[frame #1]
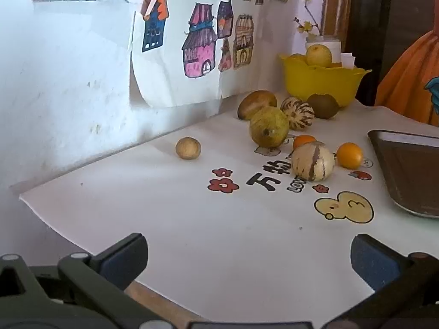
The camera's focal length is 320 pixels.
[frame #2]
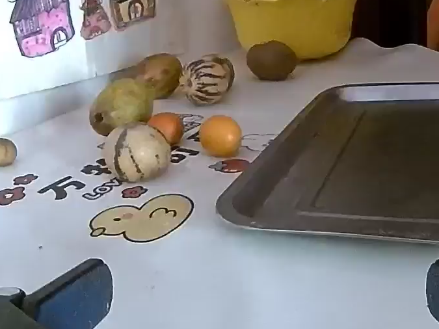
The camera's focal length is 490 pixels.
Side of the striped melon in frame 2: left.
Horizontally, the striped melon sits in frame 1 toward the right.
